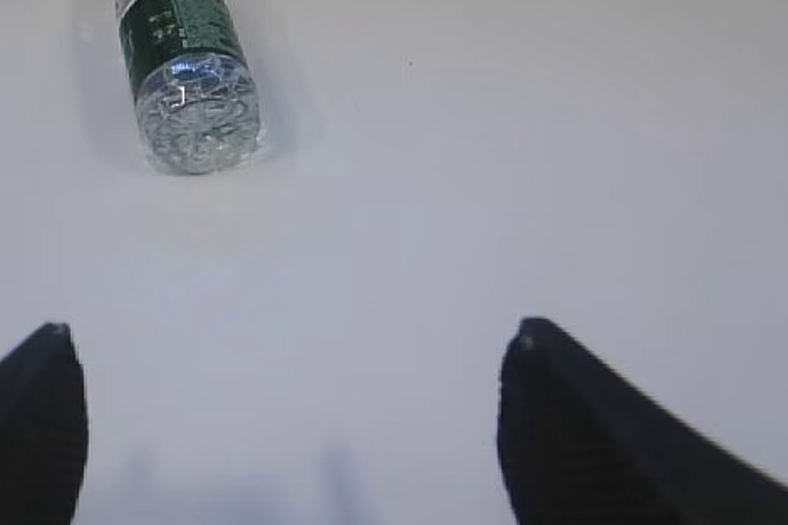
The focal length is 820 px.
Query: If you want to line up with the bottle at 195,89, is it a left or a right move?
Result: Left.
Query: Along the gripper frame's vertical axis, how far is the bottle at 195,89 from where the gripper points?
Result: Down 4.9 cm.
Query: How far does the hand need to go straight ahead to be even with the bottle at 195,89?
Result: Roughly 26.2 cm.
